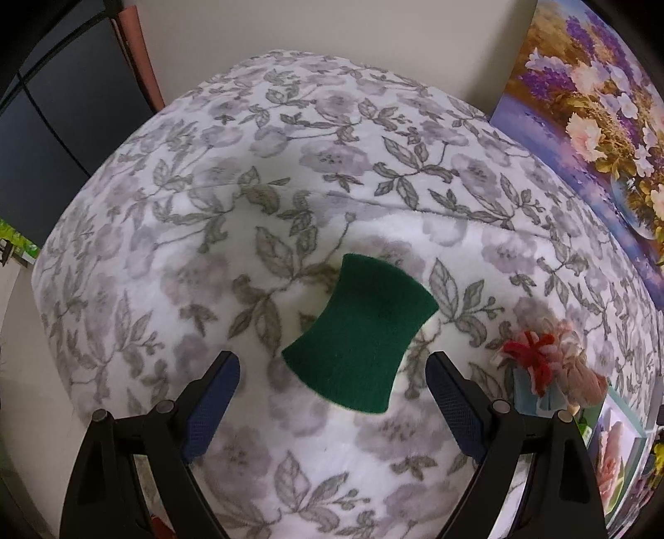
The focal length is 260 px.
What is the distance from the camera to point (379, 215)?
0.672 ft

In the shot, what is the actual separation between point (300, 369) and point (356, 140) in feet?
0.816

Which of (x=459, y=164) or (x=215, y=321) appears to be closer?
(x=215, y=321)

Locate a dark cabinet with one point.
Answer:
(62, 125)

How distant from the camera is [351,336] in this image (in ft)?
0.507

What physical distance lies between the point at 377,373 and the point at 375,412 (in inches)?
1.03

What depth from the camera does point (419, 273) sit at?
7.98 inches

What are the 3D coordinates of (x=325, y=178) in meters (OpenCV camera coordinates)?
(-0.005, -0.105, 0.236)

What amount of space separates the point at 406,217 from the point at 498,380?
0.535 ft

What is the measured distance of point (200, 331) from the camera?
0.184 meters

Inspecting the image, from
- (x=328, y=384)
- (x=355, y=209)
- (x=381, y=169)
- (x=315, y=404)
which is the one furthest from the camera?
(x=381, y=169)

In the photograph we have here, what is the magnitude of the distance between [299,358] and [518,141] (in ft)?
1.461

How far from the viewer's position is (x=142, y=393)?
0.164 m

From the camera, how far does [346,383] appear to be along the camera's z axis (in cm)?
14.7

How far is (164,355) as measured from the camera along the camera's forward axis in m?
0.176

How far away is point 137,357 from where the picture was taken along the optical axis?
17.4 centimetres

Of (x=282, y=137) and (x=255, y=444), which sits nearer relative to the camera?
(x=255, y=444)

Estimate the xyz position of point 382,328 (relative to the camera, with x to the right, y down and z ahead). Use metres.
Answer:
(0.032, 0.028, 0.157)
